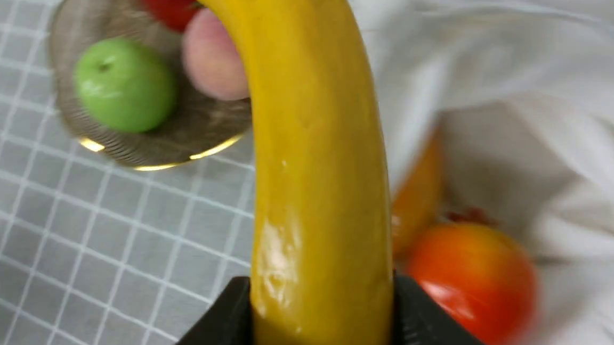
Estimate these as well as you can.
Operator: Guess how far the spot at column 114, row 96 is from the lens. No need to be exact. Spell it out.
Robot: thirty-three centimetres
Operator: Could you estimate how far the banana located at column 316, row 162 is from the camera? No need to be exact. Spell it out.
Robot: ten centimetres
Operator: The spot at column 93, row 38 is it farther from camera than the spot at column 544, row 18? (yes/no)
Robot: yes
